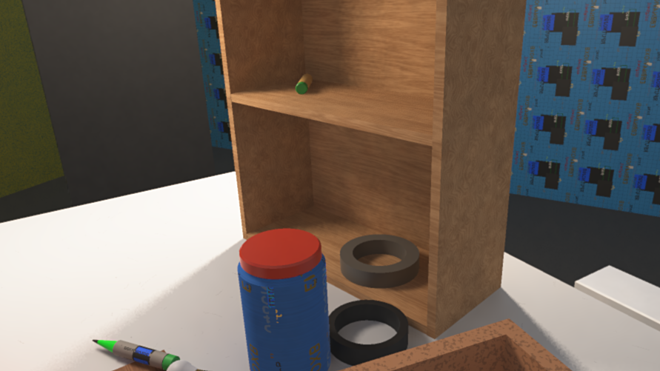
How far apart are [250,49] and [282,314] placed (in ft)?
1.44

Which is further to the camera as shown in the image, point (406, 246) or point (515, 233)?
point (515, 233)

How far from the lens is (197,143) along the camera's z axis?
2.10m

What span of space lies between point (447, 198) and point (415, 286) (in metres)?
0.18

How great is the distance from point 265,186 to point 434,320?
15.07 inches

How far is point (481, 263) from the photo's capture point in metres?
0.64

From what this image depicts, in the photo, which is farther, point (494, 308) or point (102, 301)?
point (102, 301)

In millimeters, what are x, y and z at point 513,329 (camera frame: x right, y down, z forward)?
(124, 97, 349)

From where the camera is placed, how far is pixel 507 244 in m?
2.61

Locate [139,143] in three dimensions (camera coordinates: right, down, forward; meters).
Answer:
(-0.729, -0.162, 1.984)

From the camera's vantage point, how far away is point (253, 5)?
2.515 feet

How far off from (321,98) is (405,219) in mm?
228

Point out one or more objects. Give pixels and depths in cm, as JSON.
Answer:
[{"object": "marker", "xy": [304, 84], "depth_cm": 74.0}, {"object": "jar", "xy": [284, 301], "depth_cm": 49.3}]

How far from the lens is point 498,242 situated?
663 mm

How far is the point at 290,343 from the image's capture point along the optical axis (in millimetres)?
511

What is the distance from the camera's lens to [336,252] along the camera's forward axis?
789 millimetres

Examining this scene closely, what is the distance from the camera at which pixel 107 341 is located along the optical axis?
60.8 centimetres

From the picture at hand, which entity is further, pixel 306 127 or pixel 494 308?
pixel 306 127
